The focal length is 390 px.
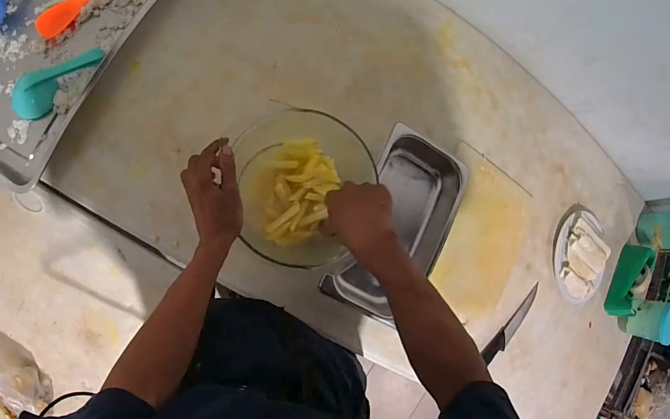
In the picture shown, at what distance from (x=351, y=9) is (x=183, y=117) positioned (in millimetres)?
403

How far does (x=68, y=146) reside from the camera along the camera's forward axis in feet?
1.898

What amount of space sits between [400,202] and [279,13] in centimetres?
43.1

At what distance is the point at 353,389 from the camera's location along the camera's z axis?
510mm

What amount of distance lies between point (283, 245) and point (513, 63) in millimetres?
681

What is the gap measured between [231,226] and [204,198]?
51 millimetres

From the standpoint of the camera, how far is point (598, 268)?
34.19 inches

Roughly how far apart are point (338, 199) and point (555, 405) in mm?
849

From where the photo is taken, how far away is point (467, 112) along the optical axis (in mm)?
788

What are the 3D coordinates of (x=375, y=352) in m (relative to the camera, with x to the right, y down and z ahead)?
(0.084, 0.266, 0.705)

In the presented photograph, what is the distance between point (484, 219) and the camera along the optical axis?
0.784m

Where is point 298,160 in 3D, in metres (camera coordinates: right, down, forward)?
(-0.059, -0.081, 0.648)

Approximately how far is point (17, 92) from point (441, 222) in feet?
2.736

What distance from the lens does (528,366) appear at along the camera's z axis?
2.663 feet

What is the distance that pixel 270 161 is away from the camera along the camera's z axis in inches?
25.31

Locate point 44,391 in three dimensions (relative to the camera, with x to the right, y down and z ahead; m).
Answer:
(-0.518, 0.339, 0.514)

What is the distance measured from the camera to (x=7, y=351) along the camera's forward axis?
523 mm

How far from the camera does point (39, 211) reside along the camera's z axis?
54.6 cm
